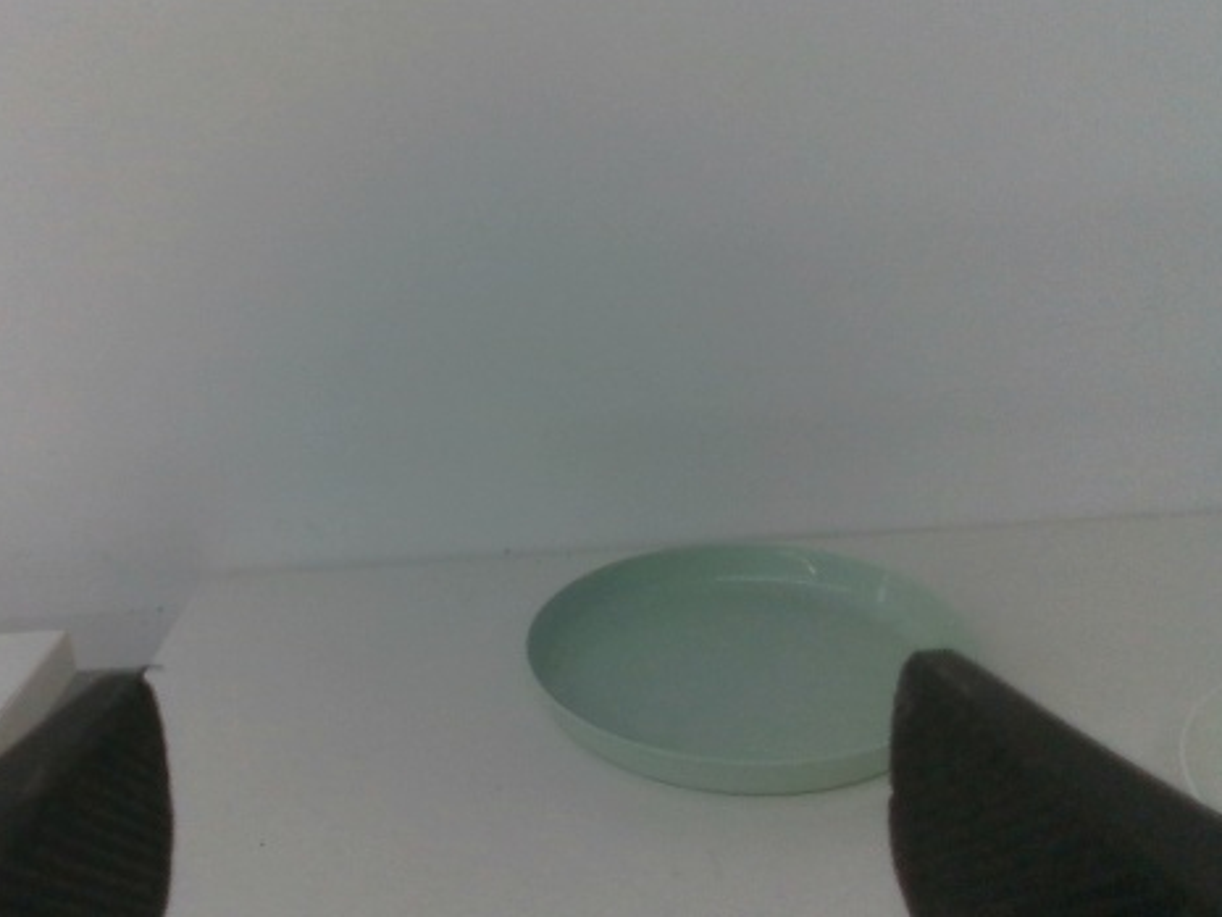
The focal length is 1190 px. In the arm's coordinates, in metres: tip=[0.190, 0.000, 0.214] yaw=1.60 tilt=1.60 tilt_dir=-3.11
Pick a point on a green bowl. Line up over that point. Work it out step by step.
Green bowl: at (742, 666)
Where the gripper would land: below the picture
Offset right in the picture: about 0.089 m
Offset up in the picture: about 0.348 m
Picture right, in the arm's axes = (cos(yaw), sin(yaw)) = (cos(1.60), sin(1.60)) = (-0.029, 1.000)
Picture up, in the arm's axes = (-sin(yaw), cos(yaw)) = (-1.000, -0.029)
Move = offset right * picture right + offset up * picture up = 0.089 * (-0.029, 1.000) + 0.348 * (-1.000, -0.029) = (-0.351, 0.079) m
Goal = tip + move = (0.190, 0.000) + (-0.351, 0.079) = (-0.161, 0.079) m
Length of the move = sqrt((-0.351)^2 + 0.079^2) = 0.360 m
Lined up before moving (within 0.02 m)? 0.360 >= 0.02, so no
